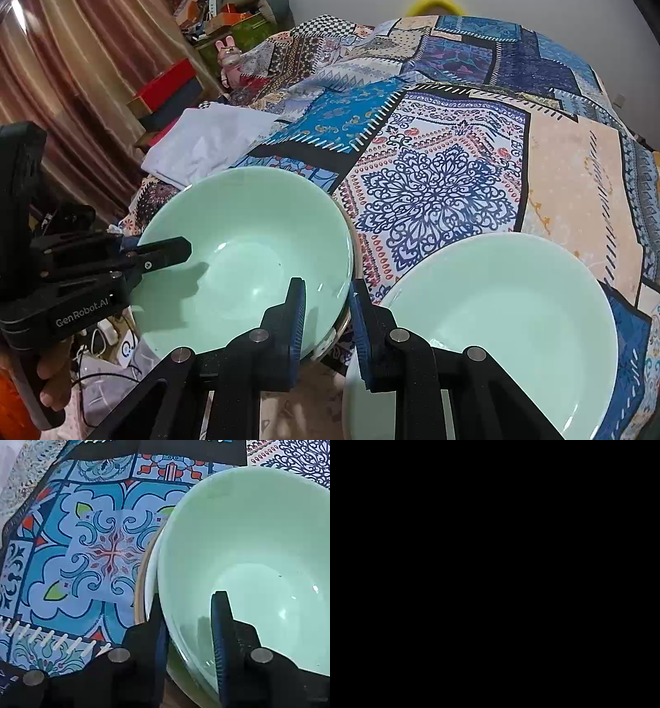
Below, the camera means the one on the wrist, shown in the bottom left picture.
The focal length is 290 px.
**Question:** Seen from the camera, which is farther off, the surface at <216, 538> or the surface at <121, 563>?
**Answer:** the surface at <121, 563>

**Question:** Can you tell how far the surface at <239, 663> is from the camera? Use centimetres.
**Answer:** 8.0 cm, roughly.

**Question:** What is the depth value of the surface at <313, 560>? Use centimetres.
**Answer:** Maybe 14.8 cm.

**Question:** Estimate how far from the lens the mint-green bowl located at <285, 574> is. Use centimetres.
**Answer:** The mint-green bowl located at <285, 574> sits about 15.1 cm away.

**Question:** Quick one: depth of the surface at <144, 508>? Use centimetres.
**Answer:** Around 21.4 cm.

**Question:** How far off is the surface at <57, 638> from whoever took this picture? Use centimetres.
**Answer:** It's 18.1 cm away.

